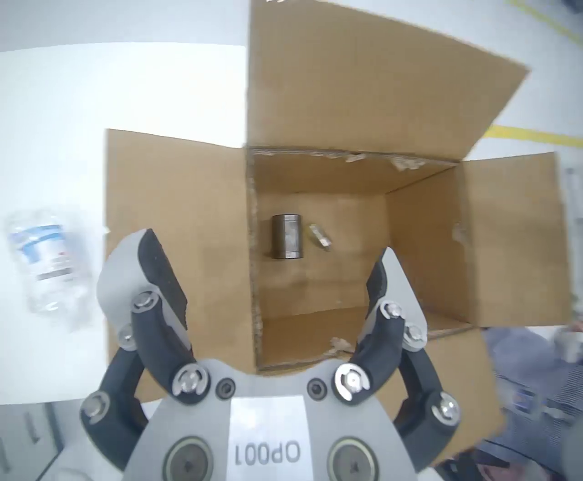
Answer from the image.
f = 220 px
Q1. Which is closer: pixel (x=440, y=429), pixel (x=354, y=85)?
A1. Pixel (x=440, y=429).

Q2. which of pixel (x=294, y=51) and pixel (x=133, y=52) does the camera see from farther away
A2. Pixel (x=133, y=52).

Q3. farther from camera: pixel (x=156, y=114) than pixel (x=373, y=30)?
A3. Yep.

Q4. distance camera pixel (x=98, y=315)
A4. 32.2 centimetres.

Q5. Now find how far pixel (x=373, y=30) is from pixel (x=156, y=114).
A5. 35.0 centimetres.

